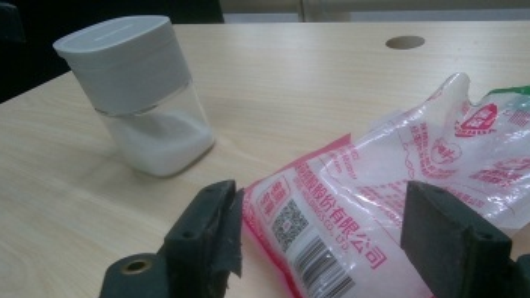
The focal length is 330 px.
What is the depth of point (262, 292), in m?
0.19
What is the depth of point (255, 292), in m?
0.19
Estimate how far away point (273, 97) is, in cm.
37.3
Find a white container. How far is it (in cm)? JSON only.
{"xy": [122, 56], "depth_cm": 22.1}
